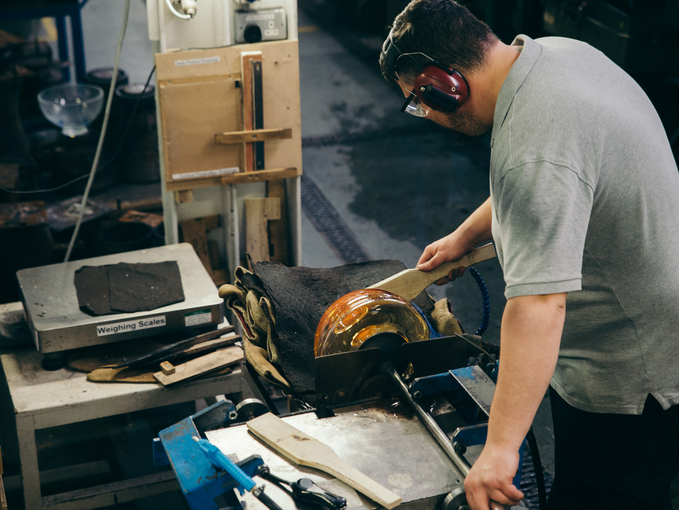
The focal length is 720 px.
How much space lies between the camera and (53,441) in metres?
2.75

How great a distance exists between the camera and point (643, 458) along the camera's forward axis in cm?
153

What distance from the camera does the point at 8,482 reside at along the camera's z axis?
2.36m

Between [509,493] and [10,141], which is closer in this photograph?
[509,493]

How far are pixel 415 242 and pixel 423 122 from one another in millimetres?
2011

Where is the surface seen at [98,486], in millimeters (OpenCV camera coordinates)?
(-731, 700, 2175)

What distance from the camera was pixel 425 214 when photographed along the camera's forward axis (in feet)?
14.7

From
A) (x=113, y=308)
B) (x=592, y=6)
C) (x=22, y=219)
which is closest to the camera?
(x=113, y=308)

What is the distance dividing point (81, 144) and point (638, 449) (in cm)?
354

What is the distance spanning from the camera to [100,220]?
3.43 metres

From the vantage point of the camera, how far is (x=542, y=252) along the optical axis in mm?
1173

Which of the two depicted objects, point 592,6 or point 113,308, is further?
point 592,6

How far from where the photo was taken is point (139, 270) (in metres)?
2.46

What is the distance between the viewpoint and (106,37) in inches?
300

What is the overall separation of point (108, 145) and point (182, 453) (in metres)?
3.31

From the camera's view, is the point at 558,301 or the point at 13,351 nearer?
the point at 558,301

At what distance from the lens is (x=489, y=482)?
120cm

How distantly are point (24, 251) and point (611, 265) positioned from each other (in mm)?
2680

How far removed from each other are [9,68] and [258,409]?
3.97 m

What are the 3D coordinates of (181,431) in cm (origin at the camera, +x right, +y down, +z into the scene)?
(-31, 35, 141)

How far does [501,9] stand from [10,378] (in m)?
4.47

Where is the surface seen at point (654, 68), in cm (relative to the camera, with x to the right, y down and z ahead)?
(184, -109, 423)

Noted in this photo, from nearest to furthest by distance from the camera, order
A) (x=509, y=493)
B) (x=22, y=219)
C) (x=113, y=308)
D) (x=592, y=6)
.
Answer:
(x=509, y=493), (x=113, y=308), (x=22, y=219), (x=592, y=6)
